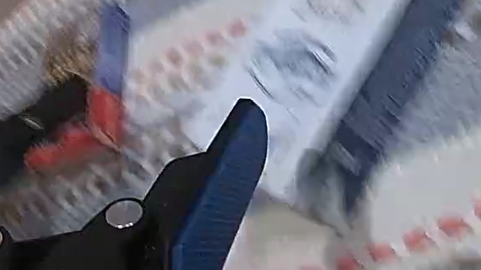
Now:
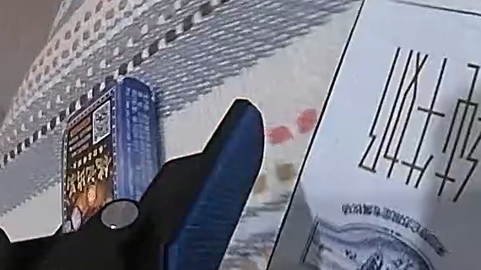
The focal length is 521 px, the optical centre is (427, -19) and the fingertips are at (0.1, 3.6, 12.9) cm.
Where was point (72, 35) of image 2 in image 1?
out of view
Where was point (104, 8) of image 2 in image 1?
out of view
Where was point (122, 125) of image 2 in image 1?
[98, 29]
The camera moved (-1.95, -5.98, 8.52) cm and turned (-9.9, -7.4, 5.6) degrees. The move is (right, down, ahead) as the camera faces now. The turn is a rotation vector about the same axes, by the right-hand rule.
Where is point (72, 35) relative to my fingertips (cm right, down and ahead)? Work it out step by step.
Match in image 1: out of view, so can't triangulate
Depth ≈ 27.4 cm
Right of the camera ≈ -22.6 cm
Down from the camera ≈ 3.4 cm
From the fingertips = (right, down, depth) - fingertips = (-22.6, 3.4, 27.4) - (0.1, 3.6, 12.9) = (-22.7, -0.2, 14.5) cm
Between the fingers? no
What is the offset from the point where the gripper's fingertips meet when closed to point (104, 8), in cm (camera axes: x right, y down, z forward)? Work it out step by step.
Match in image 1: out of view, so can't triangulate
Depth ≈ 26.7 cm
Right of the camera ≈ -19.3 cm
Down from the camera ≈ 1.6 cm
From the fingertips = (right, down, depth) - fingertips = (-19.3, 1.6, 26.7) - (0.1, 3.6, 12.9) = (-19.4, -2.0, 13.8) cm
Between the fingers? no
